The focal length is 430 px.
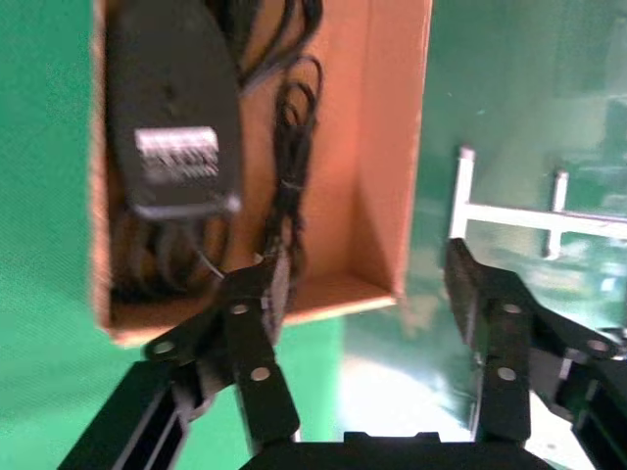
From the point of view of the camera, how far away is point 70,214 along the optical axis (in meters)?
0.222

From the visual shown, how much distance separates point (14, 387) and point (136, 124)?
143 mm

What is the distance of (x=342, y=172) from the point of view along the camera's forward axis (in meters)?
0.311

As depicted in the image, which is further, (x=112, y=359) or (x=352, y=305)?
(x=352, y=305)

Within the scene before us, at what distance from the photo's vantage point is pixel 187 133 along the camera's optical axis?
20.0 centimetres

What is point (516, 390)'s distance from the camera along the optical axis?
0.083 metres

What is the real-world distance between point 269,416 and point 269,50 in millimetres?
230

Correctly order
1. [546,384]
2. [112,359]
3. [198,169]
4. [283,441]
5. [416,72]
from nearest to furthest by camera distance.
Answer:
[283,441] < [546,384] < [198,169] < [112,359] < [416,72]

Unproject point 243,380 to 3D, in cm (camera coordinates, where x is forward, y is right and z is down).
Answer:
(9.2, -1.5, 3.1)

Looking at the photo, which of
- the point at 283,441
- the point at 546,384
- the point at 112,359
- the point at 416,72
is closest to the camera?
the point at 283,441

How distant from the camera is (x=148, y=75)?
0.189m

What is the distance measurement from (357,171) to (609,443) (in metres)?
0.250

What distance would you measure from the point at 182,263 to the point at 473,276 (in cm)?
17.2

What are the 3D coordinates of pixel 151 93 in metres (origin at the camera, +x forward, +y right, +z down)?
(0.190, -0.070, -0.062)

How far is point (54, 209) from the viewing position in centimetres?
21.8

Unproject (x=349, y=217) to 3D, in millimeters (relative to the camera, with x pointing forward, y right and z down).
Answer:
(318, 27, -13)

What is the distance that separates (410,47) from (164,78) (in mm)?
166

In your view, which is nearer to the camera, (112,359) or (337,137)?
(112,359)

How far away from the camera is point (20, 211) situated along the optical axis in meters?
0.211

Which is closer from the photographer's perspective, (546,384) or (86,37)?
(546,384)

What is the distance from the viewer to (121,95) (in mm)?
185

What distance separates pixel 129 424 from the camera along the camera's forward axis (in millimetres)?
84

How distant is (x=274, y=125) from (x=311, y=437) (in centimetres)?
22.3
